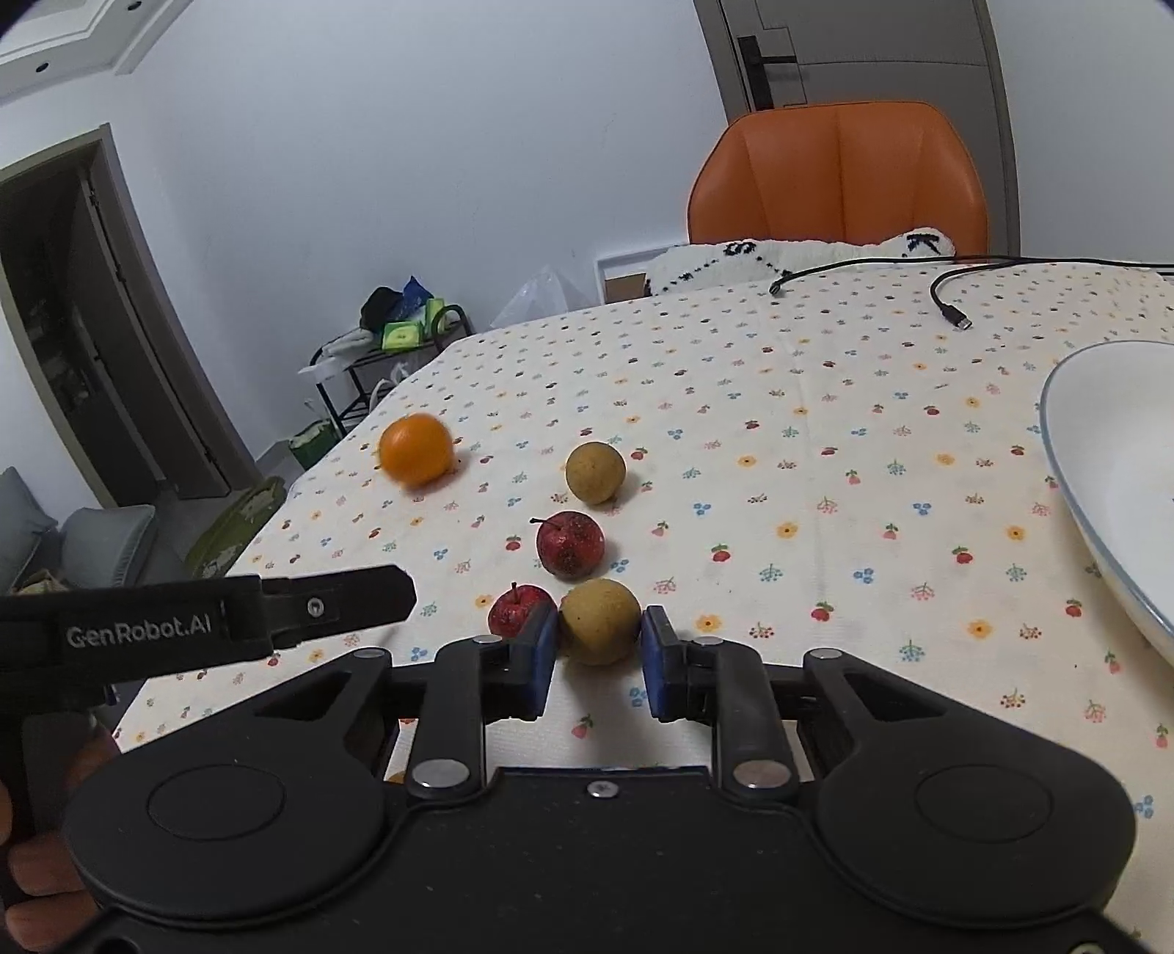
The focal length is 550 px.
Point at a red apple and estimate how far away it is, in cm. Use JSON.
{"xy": [569, 538], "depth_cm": 19.7}
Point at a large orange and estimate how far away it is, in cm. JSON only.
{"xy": [417, 455], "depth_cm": 27.6}
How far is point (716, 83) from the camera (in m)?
1.208
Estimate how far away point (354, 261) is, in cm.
176.9
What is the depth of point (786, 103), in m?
1.191
